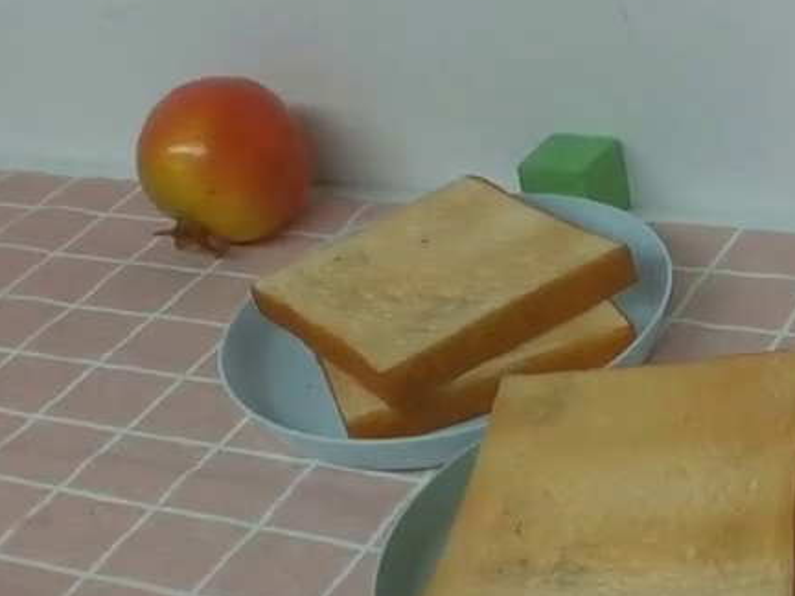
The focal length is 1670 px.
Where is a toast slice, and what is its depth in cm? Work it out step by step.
Location: (462, 275)
Opposite edges: (315, 354), (568, 223)
Size in the image = √((568 − 315)² + (354 − 223)²) = 285 px
Actual size ≈ 11.4 cm
Distance from the camera = focal length × actual size / size in the image = 1670 × 11.4 / 285 = 66.8 cm
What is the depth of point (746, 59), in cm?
67.4
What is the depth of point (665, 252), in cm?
67.3
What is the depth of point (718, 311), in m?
0.668
